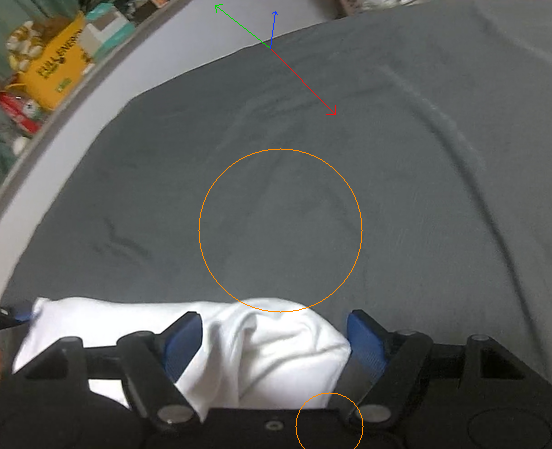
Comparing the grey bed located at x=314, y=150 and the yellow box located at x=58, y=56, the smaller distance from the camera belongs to the grey bed.
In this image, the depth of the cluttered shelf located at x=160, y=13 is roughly 35 inches.
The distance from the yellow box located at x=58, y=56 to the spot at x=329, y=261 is 53 inches.
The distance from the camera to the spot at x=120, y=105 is 35 inches.
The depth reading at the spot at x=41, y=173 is 29 inches.
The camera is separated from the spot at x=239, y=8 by 44 inches.
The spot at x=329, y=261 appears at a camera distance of 7 inches.
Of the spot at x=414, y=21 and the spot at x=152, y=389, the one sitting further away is the spot at x=414, y=21.
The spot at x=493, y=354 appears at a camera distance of 3 inches.
